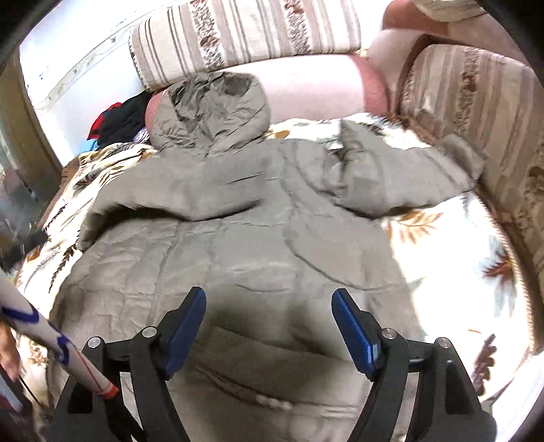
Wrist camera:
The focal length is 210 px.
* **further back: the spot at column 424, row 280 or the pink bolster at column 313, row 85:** The pink bolster at column 313, row 85
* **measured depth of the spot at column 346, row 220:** 240 millimeters
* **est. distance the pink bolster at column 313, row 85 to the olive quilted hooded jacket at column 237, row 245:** 530 millimeters
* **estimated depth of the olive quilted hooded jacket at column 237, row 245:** 237 millimeters
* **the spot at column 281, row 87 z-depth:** 489 millimeters
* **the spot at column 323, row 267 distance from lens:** 199 millimeters
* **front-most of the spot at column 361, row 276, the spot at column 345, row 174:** The spot at column 361, row 276
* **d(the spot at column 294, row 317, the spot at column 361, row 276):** 72 millimeters
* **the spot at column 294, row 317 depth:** 172 millimeters
